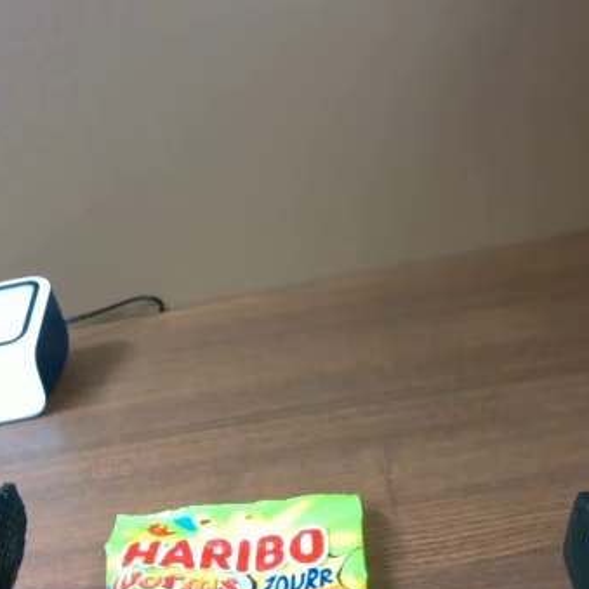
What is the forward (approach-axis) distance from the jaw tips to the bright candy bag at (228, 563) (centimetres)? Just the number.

13.2

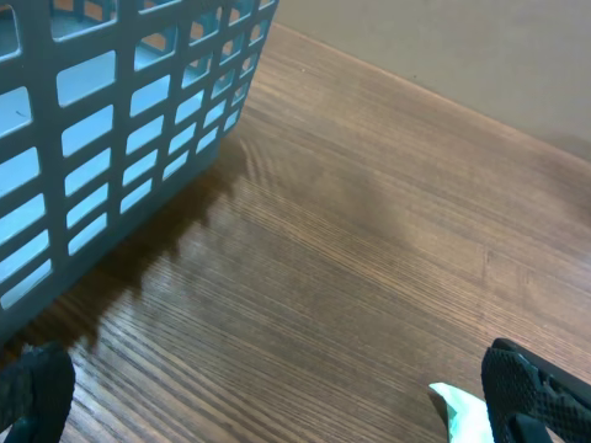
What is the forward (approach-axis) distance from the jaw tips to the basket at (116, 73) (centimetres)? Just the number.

8.5

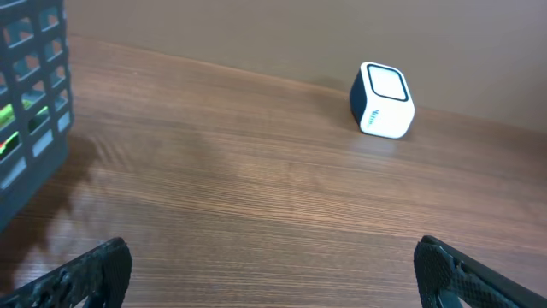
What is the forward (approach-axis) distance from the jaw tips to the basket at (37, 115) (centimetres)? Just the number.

14.4

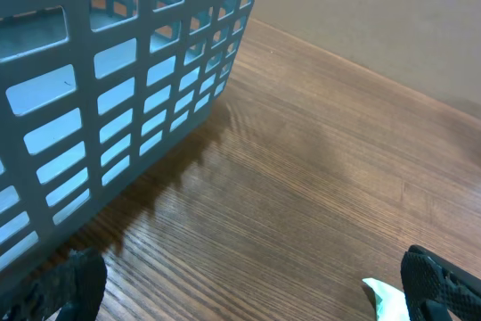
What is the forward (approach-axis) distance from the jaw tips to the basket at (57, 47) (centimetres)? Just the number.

4.3

